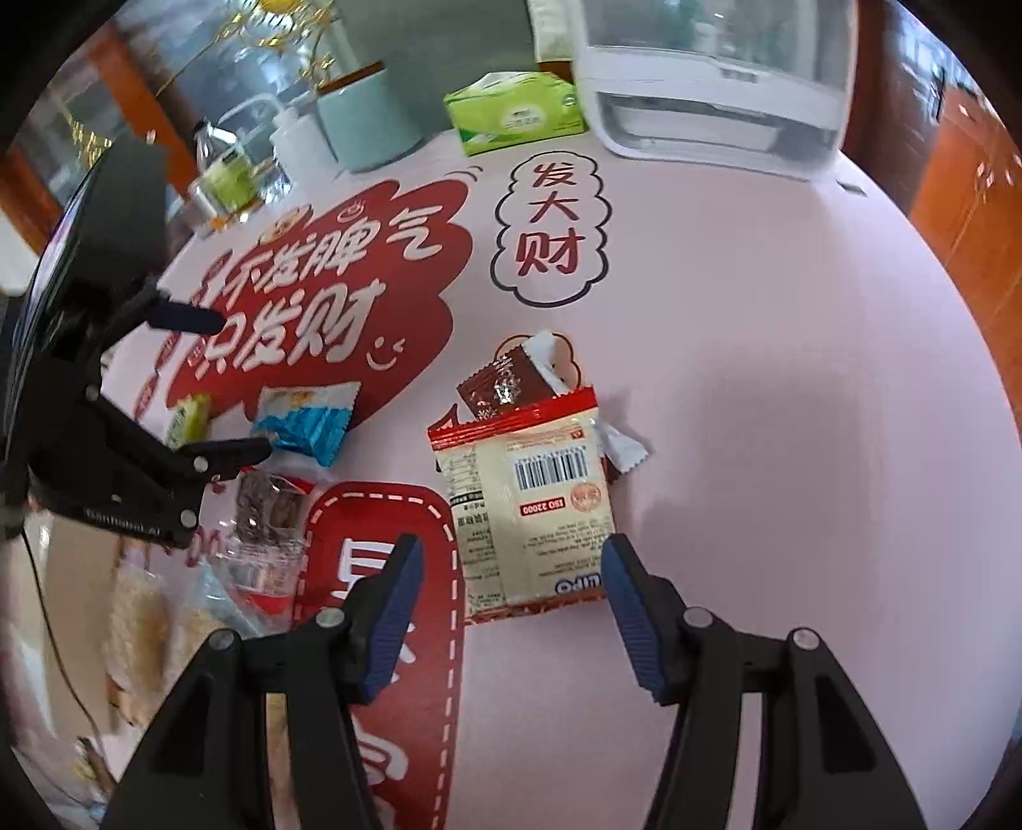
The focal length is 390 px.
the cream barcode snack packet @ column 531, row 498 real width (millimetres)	57
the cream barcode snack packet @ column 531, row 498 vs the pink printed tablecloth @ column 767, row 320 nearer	cream barcode snack packet
